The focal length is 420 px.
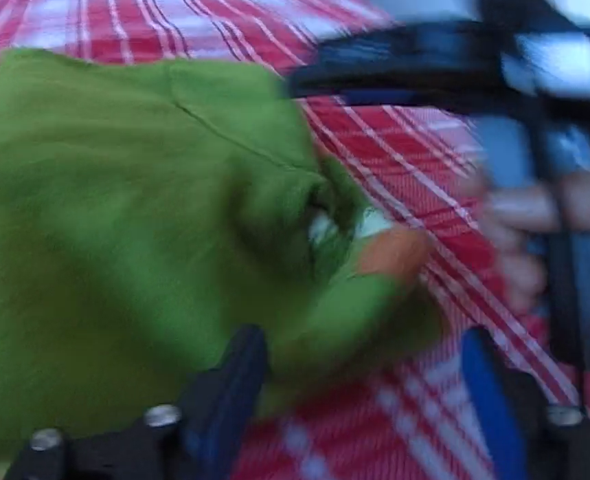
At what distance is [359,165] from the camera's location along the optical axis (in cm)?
29.5

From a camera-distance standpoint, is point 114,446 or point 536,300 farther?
point 536,300

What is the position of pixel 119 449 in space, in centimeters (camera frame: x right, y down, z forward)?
(-3.6, 4.1, 7.1)

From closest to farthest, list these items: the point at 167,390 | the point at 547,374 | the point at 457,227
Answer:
1. the point at 167,390
2. the point at 547,374
3. the point at 457,227

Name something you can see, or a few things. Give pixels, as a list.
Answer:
- small green knit sweater (112, 210)

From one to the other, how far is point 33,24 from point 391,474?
0.549 meters

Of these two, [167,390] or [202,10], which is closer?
[167,390]

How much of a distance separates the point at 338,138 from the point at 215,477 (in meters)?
0.276

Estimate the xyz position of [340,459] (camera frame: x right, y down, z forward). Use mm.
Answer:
(15, 85, 148)

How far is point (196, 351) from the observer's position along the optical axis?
14.9 cm

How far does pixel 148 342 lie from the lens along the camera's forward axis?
0.148m

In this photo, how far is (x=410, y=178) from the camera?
0.297m

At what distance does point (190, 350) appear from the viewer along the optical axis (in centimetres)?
14.9

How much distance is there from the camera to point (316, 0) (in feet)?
1.916

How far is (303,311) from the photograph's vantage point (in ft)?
0.560

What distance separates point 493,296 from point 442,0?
1.535 meters

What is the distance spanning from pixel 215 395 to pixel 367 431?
94mm

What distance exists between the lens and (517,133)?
5.75 inches
